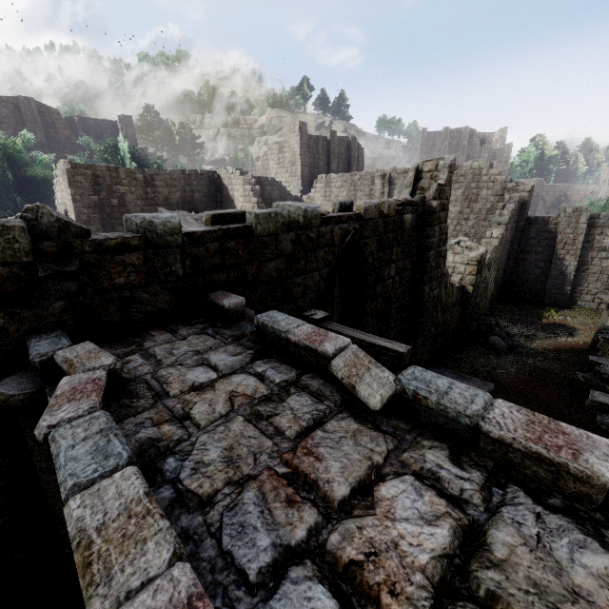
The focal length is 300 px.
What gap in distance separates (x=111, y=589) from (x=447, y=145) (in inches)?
3550

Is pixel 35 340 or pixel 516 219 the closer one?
pixel 35 340

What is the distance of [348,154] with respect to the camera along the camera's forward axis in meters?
37.0

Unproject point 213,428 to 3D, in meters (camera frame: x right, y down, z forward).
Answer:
(-0.61, 0.83, 2.04)

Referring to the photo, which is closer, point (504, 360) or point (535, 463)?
point (535, 463)

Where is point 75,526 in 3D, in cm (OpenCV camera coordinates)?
(-89, 86, 118)

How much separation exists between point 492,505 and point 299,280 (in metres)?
4.34

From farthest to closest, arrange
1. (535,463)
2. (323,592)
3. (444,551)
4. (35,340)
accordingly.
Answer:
(35,340), (535,463), (444,551), (323,592)

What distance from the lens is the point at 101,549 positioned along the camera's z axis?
110 centimetres

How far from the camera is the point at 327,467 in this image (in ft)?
5.70

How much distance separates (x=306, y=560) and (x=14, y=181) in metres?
37.3

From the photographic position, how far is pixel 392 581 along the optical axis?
4.00ft

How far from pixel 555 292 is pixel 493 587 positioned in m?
25.3

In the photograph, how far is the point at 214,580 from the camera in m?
1.23

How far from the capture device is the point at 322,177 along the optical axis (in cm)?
2939

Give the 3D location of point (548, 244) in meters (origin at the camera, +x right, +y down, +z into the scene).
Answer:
(16.19, -4.01, 20.20)

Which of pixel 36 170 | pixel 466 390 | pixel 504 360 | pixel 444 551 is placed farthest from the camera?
pixel 36 170

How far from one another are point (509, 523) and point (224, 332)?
2.88 metres

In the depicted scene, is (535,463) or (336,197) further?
(336,197)

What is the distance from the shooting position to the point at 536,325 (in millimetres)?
17016

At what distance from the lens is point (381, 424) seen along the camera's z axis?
2.06 meters

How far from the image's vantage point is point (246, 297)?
15.3 ft

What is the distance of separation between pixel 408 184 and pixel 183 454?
1007 cm
